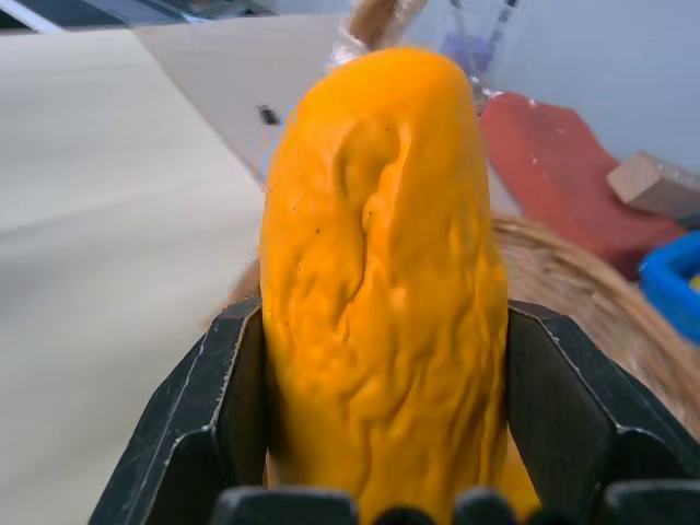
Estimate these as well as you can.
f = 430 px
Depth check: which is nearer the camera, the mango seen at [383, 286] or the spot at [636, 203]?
the mango seen at [383, 286]
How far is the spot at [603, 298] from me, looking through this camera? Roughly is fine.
0.21 metres
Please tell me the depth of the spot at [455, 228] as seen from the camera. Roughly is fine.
0.07 metres
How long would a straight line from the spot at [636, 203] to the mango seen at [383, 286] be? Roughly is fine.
0.41 metres
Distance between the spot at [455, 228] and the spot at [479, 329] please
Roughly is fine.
0.02 metres
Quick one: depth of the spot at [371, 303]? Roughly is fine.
0.07 metres
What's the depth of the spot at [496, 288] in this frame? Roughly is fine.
0.08 metres
